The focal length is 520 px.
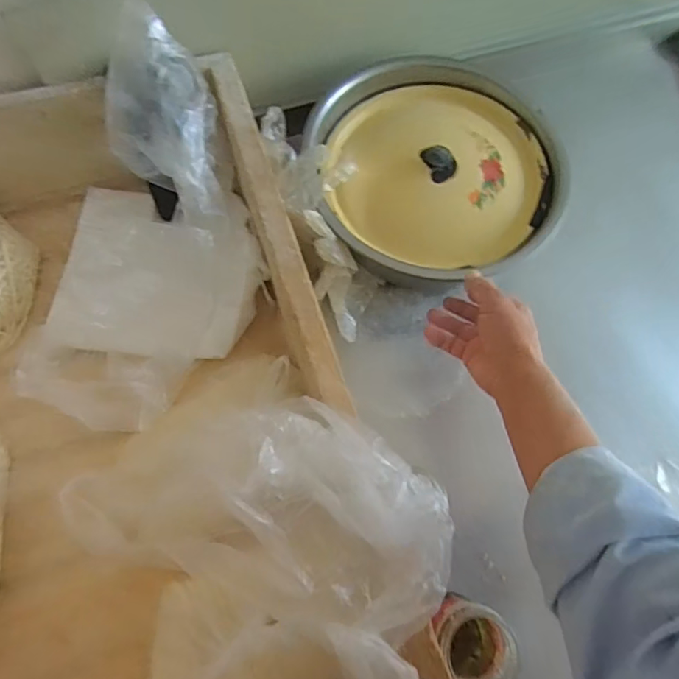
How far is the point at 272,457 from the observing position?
347 millimetres

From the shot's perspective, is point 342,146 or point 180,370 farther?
point 342,146

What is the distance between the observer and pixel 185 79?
0.484 m

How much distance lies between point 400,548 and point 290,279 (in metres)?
0.242

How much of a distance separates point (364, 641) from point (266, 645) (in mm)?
96

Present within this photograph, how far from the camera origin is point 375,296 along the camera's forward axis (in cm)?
62.9

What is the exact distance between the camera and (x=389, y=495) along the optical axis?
349 millimetres

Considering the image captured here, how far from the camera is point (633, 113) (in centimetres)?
73.2

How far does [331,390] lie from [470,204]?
27.8 centimetres

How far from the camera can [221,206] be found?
511 mm

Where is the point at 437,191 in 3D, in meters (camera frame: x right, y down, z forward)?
(0.108, -0.163, 0.580)

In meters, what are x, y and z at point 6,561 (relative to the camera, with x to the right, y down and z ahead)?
(-0.314, 0.209, 0.494)

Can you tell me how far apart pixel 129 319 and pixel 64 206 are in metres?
0.229

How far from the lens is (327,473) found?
0.355m

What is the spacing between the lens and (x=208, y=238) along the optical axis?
1.602 feet

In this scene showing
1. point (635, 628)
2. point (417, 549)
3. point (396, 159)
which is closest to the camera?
point (635, 628)

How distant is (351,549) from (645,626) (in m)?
0.182

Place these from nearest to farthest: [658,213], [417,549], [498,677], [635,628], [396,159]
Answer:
[635,628] → [417,549] → [498,677] → [396,159] → [658,213]

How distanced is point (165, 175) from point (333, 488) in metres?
0.344

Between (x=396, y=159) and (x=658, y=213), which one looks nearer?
(x=396, y=159)

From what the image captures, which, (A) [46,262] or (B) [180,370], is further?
(A) [46,262]

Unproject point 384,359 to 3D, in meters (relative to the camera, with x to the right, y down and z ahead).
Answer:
(0.053, 0.024, 0.614)

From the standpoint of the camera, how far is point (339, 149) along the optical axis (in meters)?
0.617
